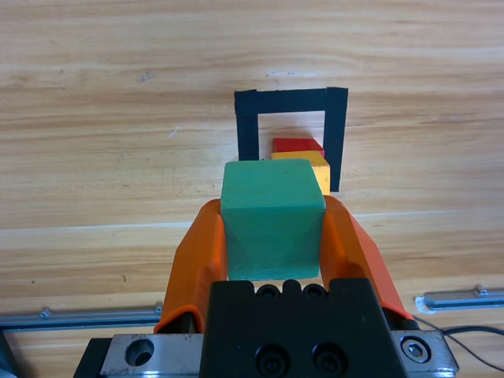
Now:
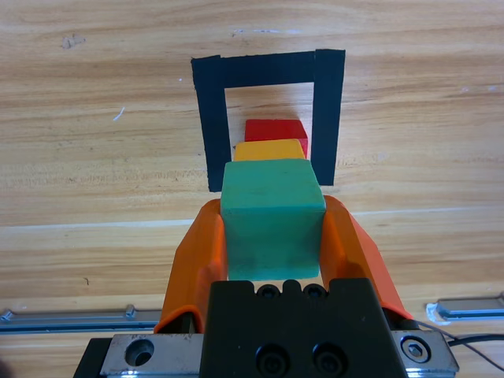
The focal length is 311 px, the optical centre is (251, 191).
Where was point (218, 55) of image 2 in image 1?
[255, 89]
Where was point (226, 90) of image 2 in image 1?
[259, 115]
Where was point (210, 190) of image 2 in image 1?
hidden
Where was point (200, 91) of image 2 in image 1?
[239, 116]
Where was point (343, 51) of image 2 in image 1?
[347, 89]
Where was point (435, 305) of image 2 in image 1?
[422, 298]
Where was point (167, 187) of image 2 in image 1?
[205, 192]
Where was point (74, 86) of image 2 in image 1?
[141, 109]
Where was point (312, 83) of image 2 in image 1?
[323, 112]
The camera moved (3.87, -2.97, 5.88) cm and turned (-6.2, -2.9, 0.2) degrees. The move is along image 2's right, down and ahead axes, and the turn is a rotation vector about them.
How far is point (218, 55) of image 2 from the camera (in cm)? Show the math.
Match in image 1: (255, 89)
Lens distortion: small
Without the rotation = (255, 89) rotated by (6.2, 2.9, -0.2) degrees = (271, 50)
Parallax in x = 271 - 218 = 53 px
Pixels from centre = 271 - 251 = 20 px
Depth = (focal length · move right - pixels from centre · move ahead) / parallax = (311 · 3.87 - 20 · 5.88) / 53 = (1203.57 - 117.6) / 53 = 1085.97 / 53 = 20.5 cm
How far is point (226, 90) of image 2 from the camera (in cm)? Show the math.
Match in image 1: (259, 115)
Lens distortion: small
Without the rotation = (259, 115) rotated by (6.2, 2.9, -0.2) degrees = (275, 78)
Parallax in x = 275 - 226 = 49 px
Pixels from centre = 275 - 251 = 24 px
Depth = (focal length · move right - pixels from centre · move ahead) / parallax = (311 · 3.87 - 24 · 5.88) / 49 = (1203.57 - 141.12) / 49 = 1062.45 / 49 = 21.7 cm
